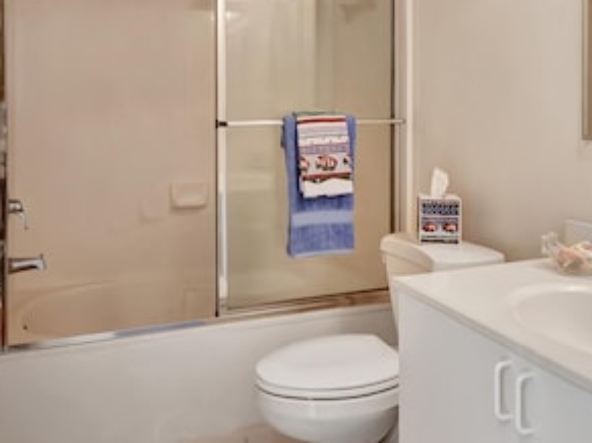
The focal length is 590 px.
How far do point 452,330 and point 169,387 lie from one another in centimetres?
138

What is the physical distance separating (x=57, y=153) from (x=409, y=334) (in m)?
1.97

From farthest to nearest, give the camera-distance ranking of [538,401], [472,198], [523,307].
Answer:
[472,198]
[523,307]
[538,401]

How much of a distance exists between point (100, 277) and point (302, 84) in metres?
1.31

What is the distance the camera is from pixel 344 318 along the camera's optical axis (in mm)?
2538

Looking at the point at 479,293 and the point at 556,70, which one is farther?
the point at 556,70

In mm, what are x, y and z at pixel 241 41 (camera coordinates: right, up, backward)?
(-231, 772, -2506)

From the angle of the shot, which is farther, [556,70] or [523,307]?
[556,70]

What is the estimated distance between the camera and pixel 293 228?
7.66 ft

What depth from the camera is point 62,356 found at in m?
2.17

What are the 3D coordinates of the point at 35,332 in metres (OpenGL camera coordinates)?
(-1.08, -0.46, -2.53)

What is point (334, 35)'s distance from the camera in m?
2.67

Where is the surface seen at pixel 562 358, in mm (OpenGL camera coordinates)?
(453, -231, -1003)

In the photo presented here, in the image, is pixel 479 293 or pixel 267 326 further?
pixel 267 326

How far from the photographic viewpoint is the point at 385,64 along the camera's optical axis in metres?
2.62

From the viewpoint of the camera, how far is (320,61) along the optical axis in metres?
2.66

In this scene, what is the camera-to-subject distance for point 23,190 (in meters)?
2.64

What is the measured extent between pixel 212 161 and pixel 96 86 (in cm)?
69

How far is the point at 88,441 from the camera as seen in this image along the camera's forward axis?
2208 millimetres

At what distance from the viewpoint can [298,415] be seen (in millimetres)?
1755

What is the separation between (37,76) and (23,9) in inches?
11.4

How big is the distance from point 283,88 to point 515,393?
1.80m

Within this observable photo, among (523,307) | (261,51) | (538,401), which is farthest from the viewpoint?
(261,51)
